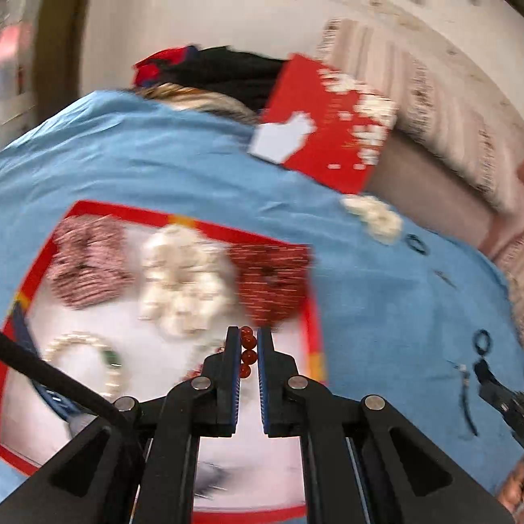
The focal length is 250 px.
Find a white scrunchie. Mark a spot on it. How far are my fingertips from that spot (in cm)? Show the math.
Where the fingertips would meet: pixel (249, 333), depth ≈ 13.1 cm
White scrunchie: pixel (185, 293), depth ≈ 18.5 cm
Ahead = object depth − fingertip depth = 18.5 − 13.1 = 5.4 cm
Right of the fingertips ≈ -4.9 cm
Down from the fingertips ≈ -1.6 cm
Straight-line distance = √(ahead² + right² + down²) = √(5.4² + (-4.9)² + (-1.6)²) = 7.5 cm
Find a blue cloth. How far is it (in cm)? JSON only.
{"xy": [396, 326], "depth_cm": 27.9}
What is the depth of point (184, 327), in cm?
17.9
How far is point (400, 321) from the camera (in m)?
0.287
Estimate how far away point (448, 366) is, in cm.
26.1
